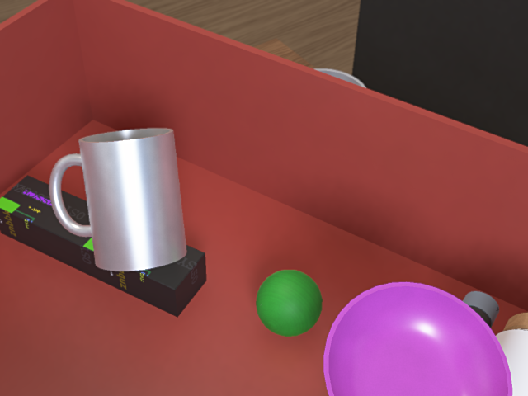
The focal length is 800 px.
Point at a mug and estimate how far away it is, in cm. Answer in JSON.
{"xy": [127, 198], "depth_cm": 62.5}
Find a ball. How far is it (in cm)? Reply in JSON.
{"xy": [289, 303], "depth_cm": 65.5}
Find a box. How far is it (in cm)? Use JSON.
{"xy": [52, 240], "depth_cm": 73.0}
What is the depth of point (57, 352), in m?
0.68
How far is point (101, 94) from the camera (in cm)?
86.2
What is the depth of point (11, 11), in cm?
254.0
